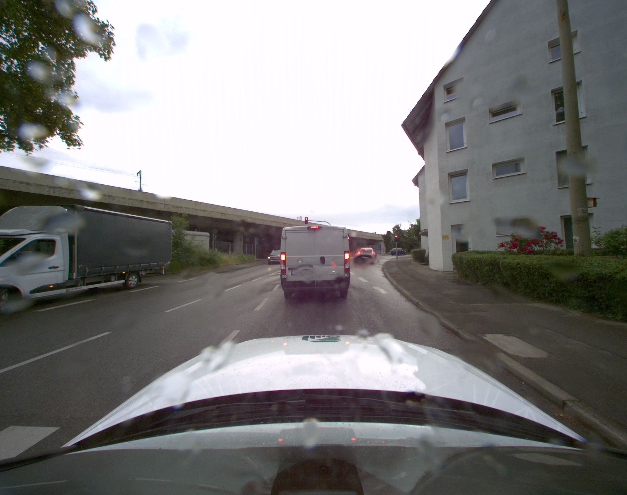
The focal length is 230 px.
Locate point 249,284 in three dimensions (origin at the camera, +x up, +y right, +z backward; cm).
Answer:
(-174, -316, -1086)

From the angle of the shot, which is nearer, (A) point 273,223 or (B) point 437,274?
(B) point 437,274

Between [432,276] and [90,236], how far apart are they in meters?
13.8

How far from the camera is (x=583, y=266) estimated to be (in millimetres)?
4504

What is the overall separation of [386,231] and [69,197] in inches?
2732

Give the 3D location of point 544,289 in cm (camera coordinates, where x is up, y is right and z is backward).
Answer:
(-100, 530, -547)

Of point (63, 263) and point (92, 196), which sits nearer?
point (63, 263)

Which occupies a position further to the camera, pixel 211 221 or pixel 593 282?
pixel 211 221

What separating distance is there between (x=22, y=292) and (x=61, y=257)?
1.32 meters

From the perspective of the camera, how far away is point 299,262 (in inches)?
267

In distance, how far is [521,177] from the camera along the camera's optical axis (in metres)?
10.6

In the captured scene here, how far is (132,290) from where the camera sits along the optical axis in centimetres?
1004

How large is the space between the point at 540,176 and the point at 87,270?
723 inches

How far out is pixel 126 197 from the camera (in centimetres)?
2388

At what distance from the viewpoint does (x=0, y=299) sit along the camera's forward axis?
6179 mm

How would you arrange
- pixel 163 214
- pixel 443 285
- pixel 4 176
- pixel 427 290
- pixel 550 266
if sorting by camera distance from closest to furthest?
1. pixel 550 266
2. pixel 427 290
3. pixel 443 285
4. pixel 4 176
5. pixel 163 214

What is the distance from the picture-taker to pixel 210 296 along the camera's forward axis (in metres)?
8.05

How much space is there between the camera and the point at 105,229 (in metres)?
9.01

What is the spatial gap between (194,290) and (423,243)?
936 inches

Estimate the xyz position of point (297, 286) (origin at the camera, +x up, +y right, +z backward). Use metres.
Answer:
(-1.14, -0.58, -6.71)

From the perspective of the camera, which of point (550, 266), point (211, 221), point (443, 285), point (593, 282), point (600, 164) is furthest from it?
point (211, 221)

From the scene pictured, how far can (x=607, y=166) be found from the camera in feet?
29.7

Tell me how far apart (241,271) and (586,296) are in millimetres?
17675
